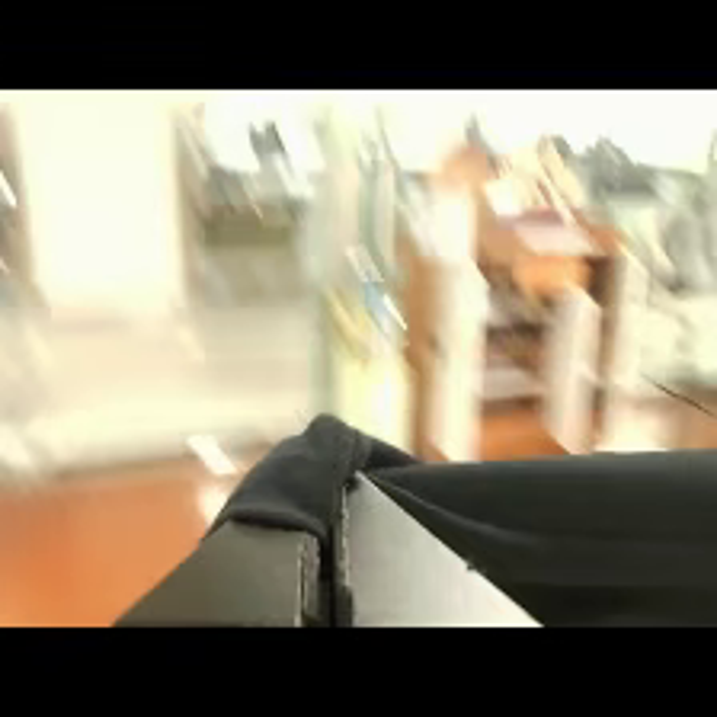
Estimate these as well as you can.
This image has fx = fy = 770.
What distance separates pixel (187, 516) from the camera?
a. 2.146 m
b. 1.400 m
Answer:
b
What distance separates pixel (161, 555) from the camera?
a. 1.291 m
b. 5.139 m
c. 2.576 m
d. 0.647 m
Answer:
a
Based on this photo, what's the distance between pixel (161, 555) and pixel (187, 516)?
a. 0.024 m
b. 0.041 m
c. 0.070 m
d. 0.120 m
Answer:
d
